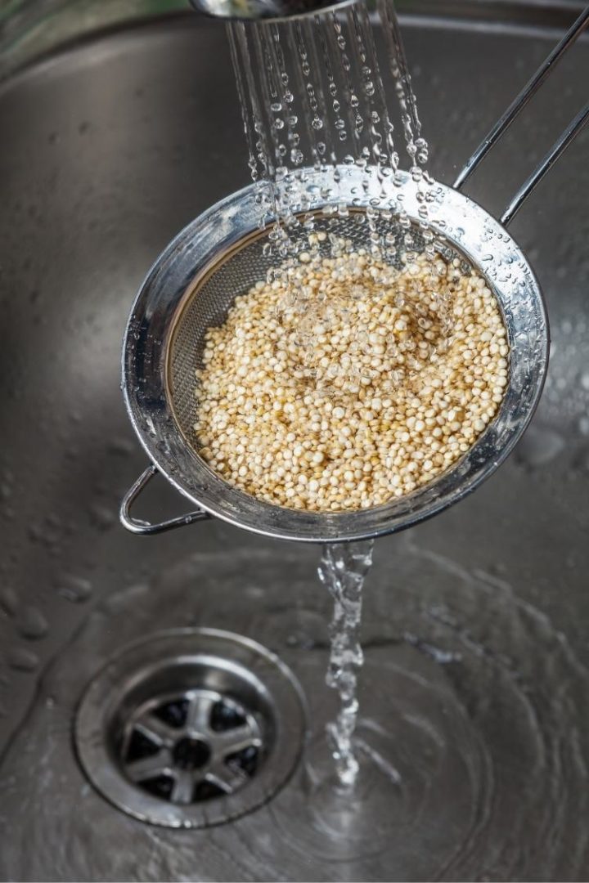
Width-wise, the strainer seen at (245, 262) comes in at 0.11 metres.
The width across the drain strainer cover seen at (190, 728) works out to 0.07 metres.
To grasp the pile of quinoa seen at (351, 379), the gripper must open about 0.08 metres.
